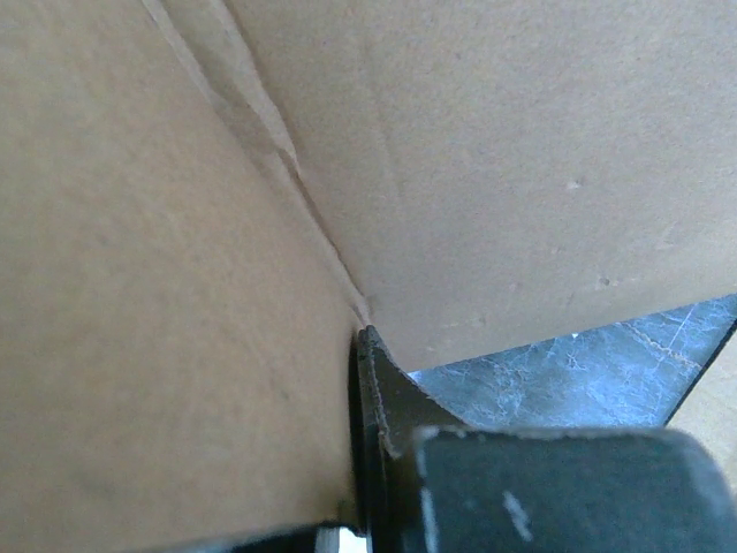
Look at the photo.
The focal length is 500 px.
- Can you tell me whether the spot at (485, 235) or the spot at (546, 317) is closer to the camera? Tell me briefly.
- The nearer one is the spot at (485, 235).
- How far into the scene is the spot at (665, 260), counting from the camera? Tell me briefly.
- That's 6.8 in.
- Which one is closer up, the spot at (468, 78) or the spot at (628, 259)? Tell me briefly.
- The spot at (468, 78), I think.
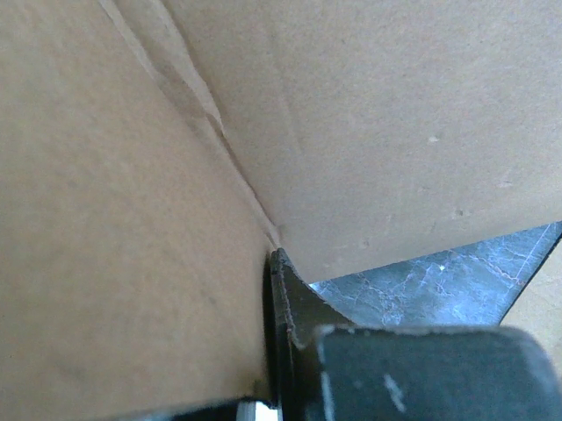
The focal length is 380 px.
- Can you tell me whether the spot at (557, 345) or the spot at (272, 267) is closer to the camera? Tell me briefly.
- The nearer one is the spot at (272, 267).
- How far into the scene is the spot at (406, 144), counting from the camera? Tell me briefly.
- That's 5.6 in.
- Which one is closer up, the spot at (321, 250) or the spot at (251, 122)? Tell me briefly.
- The spot at (251, 122), I think.
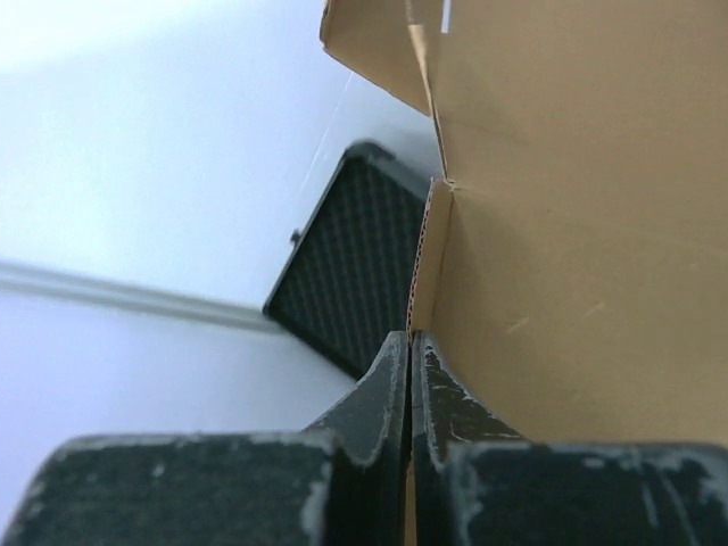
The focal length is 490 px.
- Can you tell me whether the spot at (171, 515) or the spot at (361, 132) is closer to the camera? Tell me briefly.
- The nearer one is the spot at (171, 515).
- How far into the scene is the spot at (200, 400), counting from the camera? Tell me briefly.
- That's 26.2 in.
